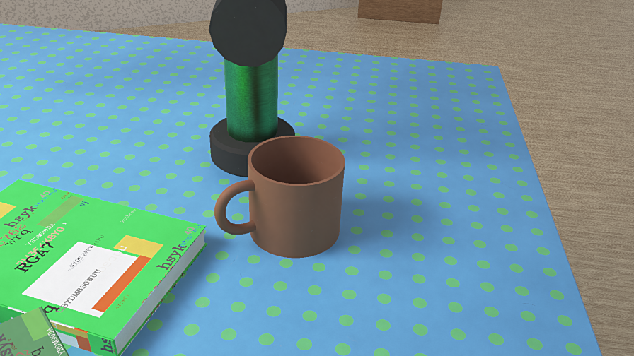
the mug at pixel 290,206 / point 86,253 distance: 18 cm
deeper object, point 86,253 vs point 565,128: Point 565,128
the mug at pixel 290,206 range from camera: 49 cm
